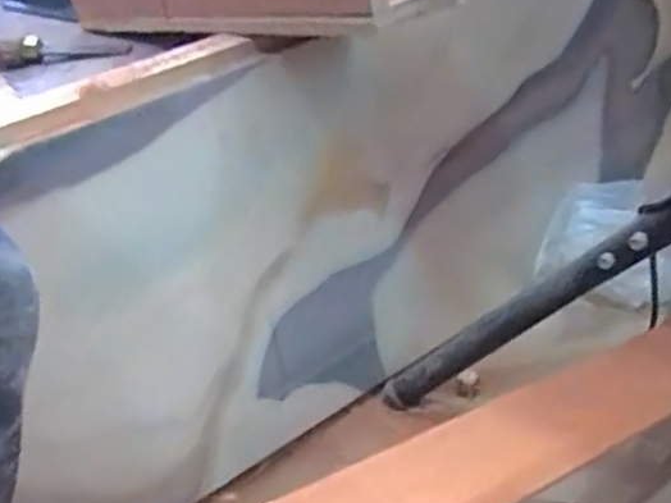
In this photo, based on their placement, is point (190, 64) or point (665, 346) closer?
point (190, 64)

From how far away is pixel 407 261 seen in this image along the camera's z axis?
0.803 meters

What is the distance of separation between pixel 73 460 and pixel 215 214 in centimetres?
24.0

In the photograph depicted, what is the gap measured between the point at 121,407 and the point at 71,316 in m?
0.094

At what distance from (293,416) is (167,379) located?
6.04 inches

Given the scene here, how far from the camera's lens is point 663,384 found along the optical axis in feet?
2.058

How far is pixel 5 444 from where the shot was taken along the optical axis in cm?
36.7

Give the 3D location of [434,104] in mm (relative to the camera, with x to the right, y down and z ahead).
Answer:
(97, -145, 767)

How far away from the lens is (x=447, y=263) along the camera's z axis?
0.823m

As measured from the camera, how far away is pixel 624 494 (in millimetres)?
676

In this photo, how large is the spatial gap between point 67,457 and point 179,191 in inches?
9.54

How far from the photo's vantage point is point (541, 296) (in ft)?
2.358

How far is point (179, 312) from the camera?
673 millimetres

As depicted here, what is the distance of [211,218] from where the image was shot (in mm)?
668

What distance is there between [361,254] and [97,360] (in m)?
0.267

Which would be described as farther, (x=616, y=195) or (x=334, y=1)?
(x=616, y=195)

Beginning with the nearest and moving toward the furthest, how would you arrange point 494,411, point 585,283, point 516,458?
point 516,458
point 494,411
point 585,283

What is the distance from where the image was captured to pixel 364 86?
751 mm

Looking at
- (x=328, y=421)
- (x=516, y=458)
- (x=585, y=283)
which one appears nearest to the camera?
(x=516, y=458)

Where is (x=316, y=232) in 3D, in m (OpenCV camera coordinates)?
(-0.017, -0.018, 0.718)

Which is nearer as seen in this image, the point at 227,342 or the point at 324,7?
the point at 324,7

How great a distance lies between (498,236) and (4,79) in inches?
20.96

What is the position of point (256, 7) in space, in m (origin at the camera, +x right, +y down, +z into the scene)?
(-0.064, -0.197, 0.625)
